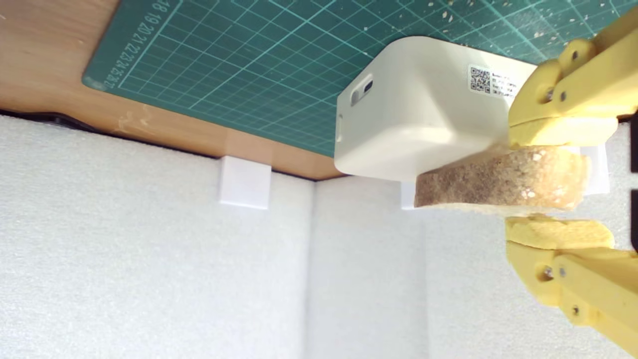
Which object, the spot at <41, 203> or the spot at <206, 322>, has more distance to the camera?
Answer:
the spot at <206, 322>
Which object, the spot at <69, 16> or the spot at <242, 264>, has more distance to the camera?
Answer:
the spot at <242, 264>
how far the spot at <341, 226> from the spot at <243, 218>
Use mm.
Answer:
around 143 millimeters
Camera-to-spot at <341, 226> range? Use mm.
Answer:
around 547 millimeters
Along the viewing direction, how far away is the spot at <370, 212>? Use mm.
Answer:
around 507 millimeters
What's the distance from my viewpoint to the spot at <243, 218>? Use mm.
Answer:
around 521 millimeters
Report the point-to-point distance between the spot at <206, 322> and the spot at <242, 264>. Use mm.
Answer:
around 86 millimeters
How far off is the spot at <41, 203> from the spot at <69, 16>? Use mm.
Answer:
around 239 millimeters
